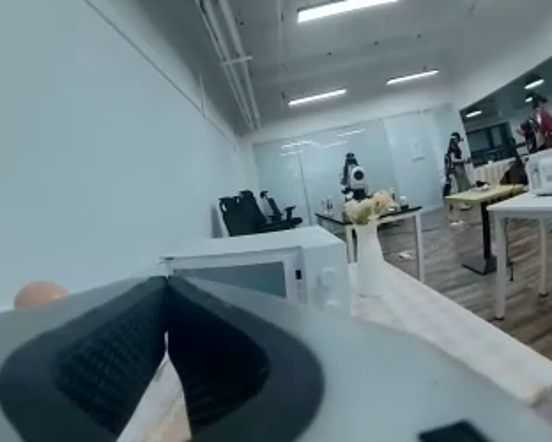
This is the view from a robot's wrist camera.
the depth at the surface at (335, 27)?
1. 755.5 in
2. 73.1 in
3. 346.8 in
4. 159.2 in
4

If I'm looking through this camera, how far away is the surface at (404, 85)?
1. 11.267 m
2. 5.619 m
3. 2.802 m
2

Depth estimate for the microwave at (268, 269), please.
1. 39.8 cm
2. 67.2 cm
2

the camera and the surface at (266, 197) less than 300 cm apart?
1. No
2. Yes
1

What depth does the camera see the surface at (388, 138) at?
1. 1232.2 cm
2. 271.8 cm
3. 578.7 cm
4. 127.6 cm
3

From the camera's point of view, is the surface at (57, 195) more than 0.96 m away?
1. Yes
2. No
2

